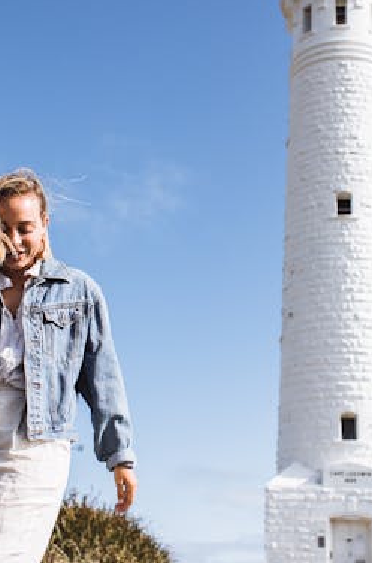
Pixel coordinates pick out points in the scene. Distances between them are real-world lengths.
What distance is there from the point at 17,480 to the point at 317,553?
1829 cm

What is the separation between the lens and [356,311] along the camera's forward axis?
68.8 ft

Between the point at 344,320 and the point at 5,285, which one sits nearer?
the point at 5,285

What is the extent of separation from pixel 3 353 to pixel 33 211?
55 centimetres

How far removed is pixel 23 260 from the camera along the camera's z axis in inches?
130

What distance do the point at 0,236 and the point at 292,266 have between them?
1922 centimetres

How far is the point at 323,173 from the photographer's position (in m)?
22.2

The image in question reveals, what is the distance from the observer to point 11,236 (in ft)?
10.8

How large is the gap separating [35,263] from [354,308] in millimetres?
18234

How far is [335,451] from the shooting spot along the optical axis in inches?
803

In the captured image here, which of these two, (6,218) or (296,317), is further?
(296,317)

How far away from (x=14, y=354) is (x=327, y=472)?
1795cm

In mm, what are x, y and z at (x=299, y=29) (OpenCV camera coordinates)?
(3053, -6789, 24530)

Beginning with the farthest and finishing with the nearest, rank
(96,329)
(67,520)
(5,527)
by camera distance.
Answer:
(67,520)
(96,329)
(5,527)

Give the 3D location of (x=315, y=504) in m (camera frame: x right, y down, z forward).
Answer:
(2.85, 4.87, 20.10)

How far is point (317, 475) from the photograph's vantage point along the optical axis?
67.1 ft

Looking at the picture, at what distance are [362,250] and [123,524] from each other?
35.5ft

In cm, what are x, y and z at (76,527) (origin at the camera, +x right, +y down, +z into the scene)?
(-134, 304, 1129)

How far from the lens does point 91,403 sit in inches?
134

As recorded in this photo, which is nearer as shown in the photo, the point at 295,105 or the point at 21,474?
the point at 21,474

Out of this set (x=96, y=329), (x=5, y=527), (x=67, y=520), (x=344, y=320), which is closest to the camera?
(x=5, y=527)

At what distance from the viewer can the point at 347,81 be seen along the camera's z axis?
2304 centimetres

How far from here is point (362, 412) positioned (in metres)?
20.5
